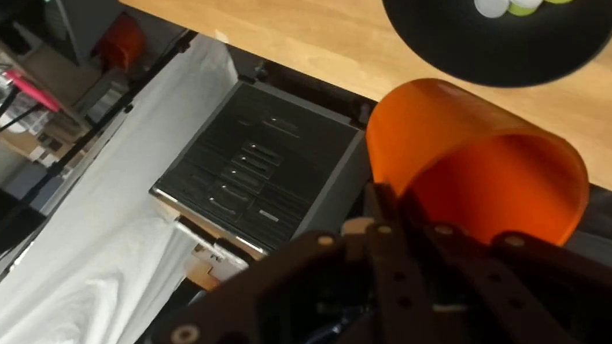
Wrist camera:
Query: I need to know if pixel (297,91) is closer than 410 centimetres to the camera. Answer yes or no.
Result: yes
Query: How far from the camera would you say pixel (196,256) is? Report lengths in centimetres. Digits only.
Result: 220.2
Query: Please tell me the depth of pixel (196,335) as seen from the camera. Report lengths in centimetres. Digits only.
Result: 8.6
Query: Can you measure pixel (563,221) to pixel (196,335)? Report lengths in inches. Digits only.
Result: 5.9
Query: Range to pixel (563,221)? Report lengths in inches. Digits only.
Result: 6.6
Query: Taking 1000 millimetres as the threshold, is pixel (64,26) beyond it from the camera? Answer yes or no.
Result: yes
